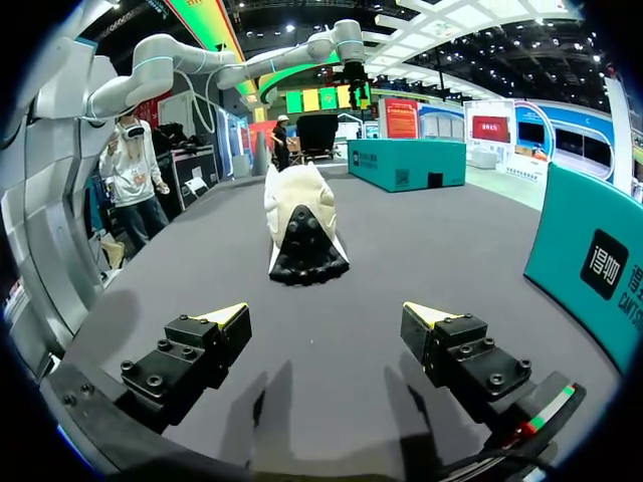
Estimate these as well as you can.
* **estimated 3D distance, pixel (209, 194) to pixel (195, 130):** 4702 mm
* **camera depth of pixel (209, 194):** 767 mm
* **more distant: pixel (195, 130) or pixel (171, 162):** pixel (195, 130)
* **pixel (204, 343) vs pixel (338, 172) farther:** pixel (338, 172)
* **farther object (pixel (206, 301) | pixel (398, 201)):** pixel (398, 201)
